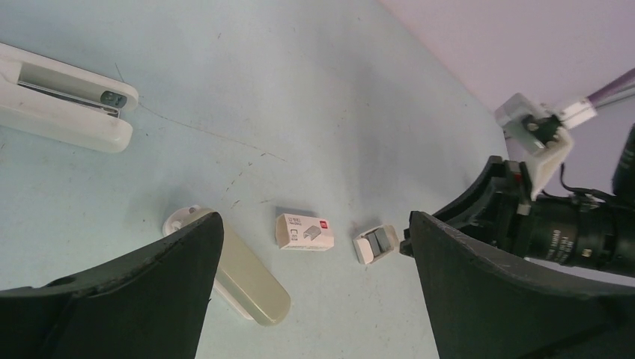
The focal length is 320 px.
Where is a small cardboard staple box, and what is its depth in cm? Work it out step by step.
Pixel: (302, 232)
Opposite edges: (275, 230), (333, 234)
Span in pixels = sqrt((333 - 275)^2 + (234 - 230)^2) = 58 px
True span ≈ 5.8 cm
Distance = focal length * true span / span in pixels = 320 * 5.8 / 58 = 32.0 cm
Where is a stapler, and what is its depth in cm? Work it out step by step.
Pixel: (62, 102)
Opposite edges: (52, 138), (72, 66)
Span in pixels = sqrt((72 - 52)^2 + (138 - 66)^2) = 75 px
True span ≈ 4.7 cm
Distance = focal length * true span / span in pixels = 320 * 4.7 / 75 = 20.1 cm
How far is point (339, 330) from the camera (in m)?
0.320
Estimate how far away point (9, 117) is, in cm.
18.2
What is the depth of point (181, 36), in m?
0.292
